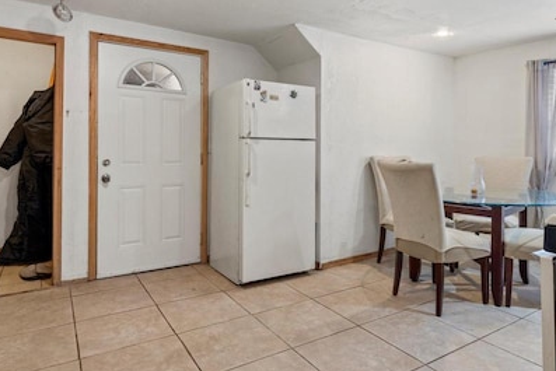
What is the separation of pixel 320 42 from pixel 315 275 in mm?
2131

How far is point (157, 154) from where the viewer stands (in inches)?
135

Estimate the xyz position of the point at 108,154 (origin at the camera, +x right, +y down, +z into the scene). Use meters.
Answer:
(-1.45, -0.28, 3.23)

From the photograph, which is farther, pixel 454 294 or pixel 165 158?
pixel 165 158

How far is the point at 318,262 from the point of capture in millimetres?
3474

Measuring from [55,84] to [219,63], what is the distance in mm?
1424

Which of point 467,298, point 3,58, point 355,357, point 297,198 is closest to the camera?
point 355,357

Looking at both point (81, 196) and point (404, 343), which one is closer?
point (404, 343)

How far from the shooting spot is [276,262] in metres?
3.16

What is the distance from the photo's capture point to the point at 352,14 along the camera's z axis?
2.95 meters

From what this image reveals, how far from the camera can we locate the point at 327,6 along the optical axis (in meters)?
2.79

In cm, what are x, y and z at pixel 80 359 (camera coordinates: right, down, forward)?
(-103, 91, 205)

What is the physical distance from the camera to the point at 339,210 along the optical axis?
3.55 metres

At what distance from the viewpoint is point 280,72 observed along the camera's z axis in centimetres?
396

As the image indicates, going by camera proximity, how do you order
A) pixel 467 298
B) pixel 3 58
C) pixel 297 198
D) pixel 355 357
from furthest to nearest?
1. pixel 3 58
2. pixel 297 198
3. pixel 467 298
4. pixel 355 357

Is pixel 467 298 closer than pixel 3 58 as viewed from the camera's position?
Yes

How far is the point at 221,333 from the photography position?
2.29m

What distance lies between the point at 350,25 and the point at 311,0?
67cm

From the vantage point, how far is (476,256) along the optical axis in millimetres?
2482

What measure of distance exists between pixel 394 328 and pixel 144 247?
2.26m

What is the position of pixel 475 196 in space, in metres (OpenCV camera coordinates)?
(1.53, 0.08, 2.76)

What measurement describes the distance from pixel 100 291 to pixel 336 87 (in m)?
2.67

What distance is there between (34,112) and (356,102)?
3.16 m
